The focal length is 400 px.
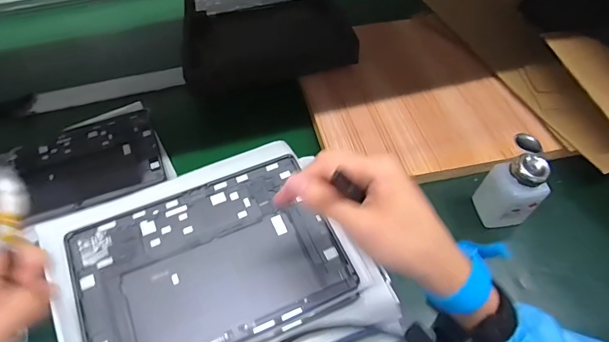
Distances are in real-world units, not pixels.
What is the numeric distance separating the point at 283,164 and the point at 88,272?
0.23 metres

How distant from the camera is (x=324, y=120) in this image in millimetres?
625

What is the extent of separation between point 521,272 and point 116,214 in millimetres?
495

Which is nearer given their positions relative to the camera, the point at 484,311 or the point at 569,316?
the point at 484,311

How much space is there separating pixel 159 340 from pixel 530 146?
46.3 centimetres

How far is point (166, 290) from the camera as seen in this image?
0.37 m

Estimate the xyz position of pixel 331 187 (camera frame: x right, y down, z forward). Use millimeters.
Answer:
(18, 11, 278)

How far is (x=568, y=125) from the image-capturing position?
59.0 centimetres

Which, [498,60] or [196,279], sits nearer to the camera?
[196,279]

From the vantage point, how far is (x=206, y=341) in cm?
35.0

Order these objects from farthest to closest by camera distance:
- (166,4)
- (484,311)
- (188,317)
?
(166,4), (188,317), (484,311)

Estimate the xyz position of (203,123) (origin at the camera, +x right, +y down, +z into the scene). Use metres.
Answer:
(-0.174, -0.081, 0.670)

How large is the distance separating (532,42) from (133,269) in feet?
2.12

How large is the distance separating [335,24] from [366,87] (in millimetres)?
118

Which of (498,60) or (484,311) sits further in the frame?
(498,60)

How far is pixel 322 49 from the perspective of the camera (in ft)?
2.21

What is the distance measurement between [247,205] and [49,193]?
345mm

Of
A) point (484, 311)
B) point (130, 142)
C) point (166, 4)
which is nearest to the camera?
point (484, 311)

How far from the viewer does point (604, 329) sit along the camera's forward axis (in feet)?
1.61

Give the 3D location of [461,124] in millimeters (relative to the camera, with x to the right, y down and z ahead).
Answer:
(230, -68, 604)

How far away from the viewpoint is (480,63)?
701 millimetres

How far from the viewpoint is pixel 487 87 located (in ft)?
2.22

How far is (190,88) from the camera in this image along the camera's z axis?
677mm
